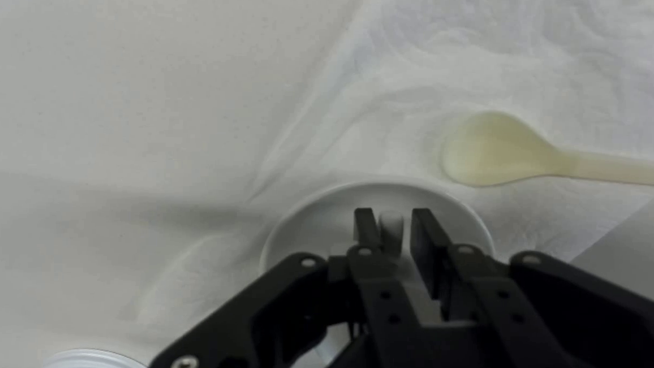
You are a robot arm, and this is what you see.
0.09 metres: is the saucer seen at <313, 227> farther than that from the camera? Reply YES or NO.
YES.
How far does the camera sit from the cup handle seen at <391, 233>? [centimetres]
19.2 centimetres.
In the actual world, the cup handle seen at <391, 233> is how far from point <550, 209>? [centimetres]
8.2 centimetres.
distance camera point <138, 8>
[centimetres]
16.1 centimetres.
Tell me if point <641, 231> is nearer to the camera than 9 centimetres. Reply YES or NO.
NO.
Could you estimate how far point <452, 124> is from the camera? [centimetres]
17.8 centimetres.
